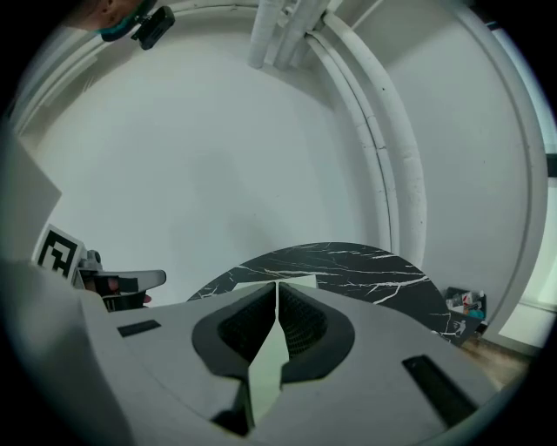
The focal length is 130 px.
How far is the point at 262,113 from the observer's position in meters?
0.64

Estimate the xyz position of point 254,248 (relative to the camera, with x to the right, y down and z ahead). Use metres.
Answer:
(-0.130, 0.147, 0.683)

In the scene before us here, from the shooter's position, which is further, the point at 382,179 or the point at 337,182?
the point at 337,182

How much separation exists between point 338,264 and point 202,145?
0.81 metres

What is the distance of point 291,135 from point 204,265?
87.1 cm

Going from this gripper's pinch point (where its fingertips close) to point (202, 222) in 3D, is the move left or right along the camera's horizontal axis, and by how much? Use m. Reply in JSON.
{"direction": "left", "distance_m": 0.374}

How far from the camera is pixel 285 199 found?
716 mm

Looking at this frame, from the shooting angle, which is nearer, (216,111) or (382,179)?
(382,179)

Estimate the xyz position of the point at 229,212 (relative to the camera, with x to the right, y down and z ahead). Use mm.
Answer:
(-250, -40, 636)

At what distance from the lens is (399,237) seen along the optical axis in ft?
1.68

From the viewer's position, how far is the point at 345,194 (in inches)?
32.71

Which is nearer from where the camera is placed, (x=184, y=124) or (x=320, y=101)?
(x=184, y=124)

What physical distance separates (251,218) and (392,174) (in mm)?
709

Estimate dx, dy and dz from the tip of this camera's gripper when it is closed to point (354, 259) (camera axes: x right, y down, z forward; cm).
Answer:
(26.5, 7.7, 29.7)

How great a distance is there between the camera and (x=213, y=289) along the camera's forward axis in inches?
18.49

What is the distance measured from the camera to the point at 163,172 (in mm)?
517

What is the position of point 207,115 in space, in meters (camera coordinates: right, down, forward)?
(-0.391, -0.577, 0.552)

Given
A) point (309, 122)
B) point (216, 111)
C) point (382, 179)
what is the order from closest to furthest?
point (382, 179) < point (216, 111) < point (309, 122)

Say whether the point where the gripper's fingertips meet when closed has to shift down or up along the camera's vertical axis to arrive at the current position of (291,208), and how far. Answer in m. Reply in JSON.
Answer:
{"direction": "up", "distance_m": 0.122}

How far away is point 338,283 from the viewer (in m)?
0.32

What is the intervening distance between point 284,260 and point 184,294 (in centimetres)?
59.3

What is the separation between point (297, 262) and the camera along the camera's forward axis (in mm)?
518

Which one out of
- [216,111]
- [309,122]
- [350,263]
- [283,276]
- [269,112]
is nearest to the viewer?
[350,263]

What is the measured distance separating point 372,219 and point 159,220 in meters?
1.29

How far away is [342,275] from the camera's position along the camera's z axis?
34.8cm

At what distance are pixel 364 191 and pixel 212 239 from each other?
98.7 centimetres

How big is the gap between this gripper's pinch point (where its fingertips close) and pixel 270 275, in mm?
403
